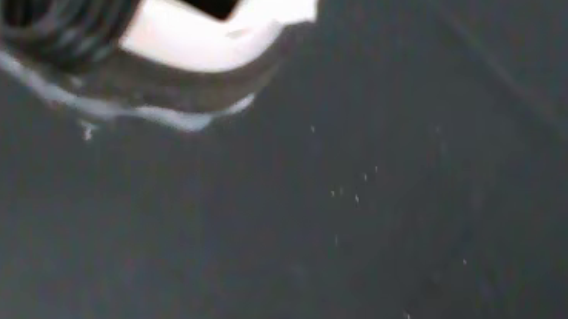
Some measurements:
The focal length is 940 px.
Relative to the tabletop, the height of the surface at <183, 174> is 0 millimetres.
